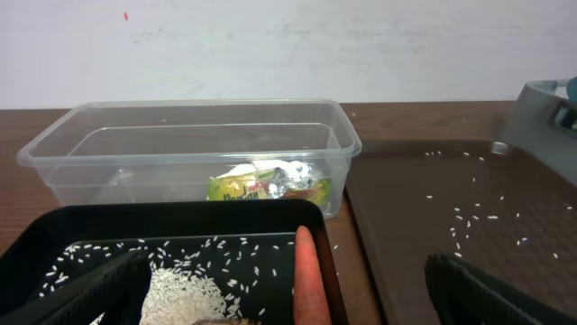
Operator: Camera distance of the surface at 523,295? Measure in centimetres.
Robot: 6.5 centimetres
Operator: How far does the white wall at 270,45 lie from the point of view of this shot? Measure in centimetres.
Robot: 55.1 centimetres
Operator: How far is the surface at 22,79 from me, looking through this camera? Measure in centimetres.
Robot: 53.8 centimetres
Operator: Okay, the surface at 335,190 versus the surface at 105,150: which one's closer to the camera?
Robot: the surface at 335,190
